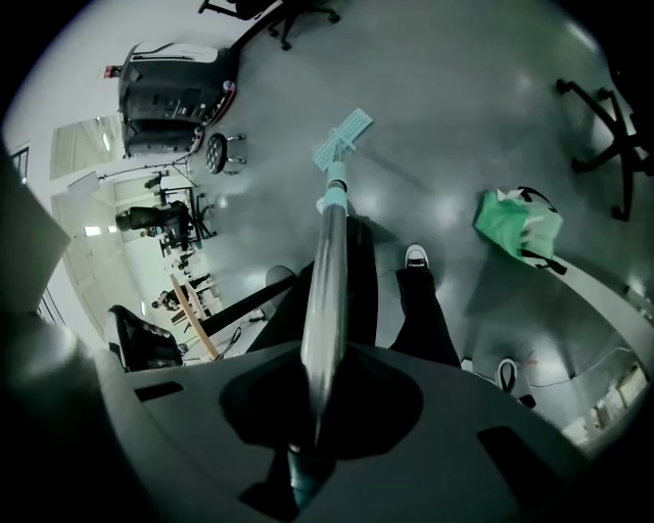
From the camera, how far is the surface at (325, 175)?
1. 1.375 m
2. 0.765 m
2.

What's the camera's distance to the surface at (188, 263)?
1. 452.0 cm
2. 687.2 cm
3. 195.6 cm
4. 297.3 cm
1.

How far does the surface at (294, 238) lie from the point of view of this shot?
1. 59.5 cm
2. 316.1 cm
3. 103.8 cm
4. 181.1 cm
3.

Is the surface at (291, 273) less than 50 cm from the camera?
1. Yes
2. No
2.

